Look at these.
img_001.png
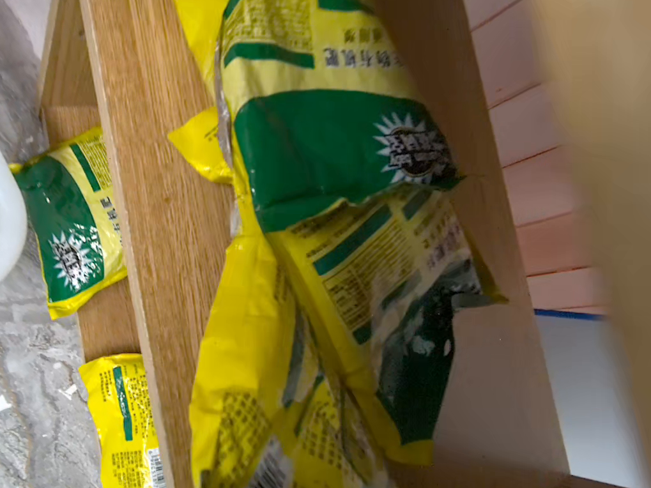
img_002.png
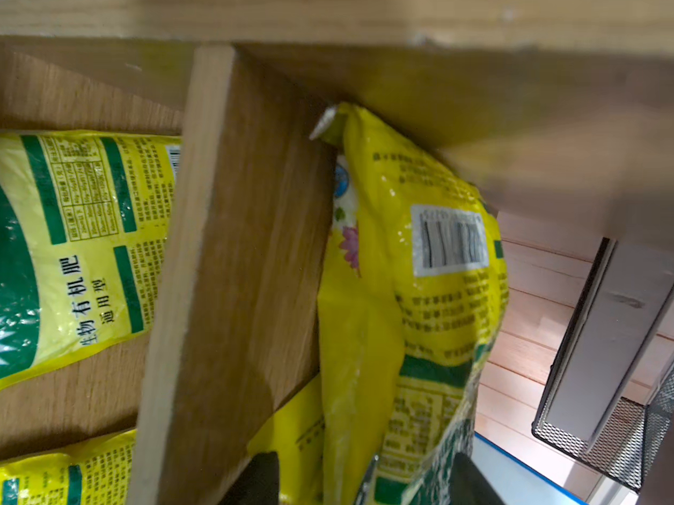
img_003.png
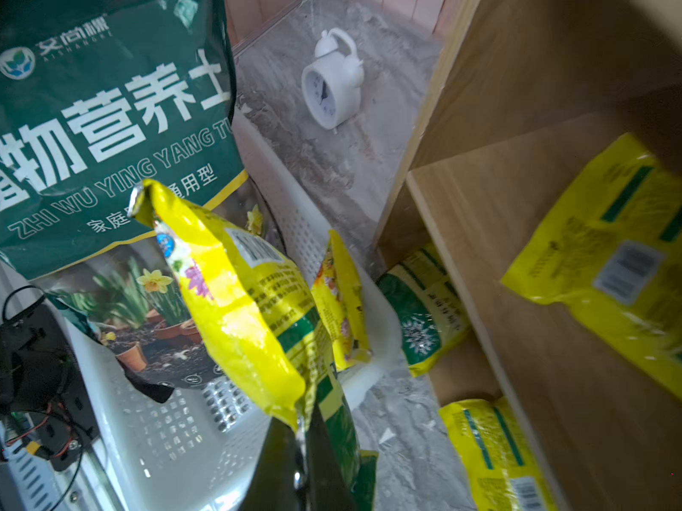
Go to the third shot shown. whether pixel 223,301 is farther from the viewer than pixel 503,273 no
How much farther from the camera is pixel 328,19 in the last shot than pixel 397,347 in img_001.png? 34.9 centimeters
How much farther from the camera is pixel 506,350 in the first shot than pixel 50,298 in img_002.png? 13.3 centimeters
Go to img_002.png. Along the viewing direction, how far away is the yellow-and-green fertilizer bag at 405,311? 8.4 centimeters
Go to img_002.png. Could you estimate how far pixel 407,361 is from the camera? 8.7 centimeters
